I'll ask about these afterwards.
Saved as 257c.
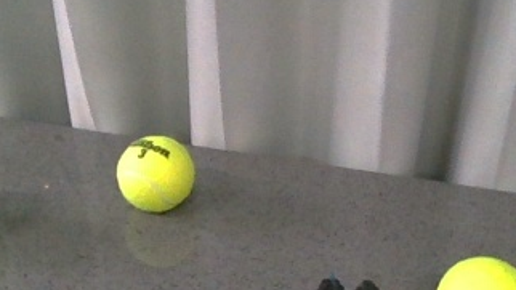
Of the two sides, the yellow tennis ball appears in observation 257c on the left.
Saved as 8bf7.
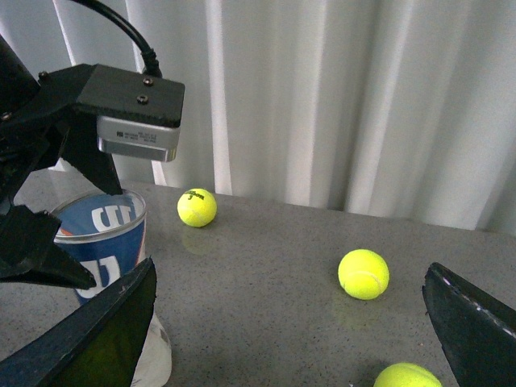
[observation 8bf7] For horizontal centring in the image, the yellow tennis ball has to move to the left.
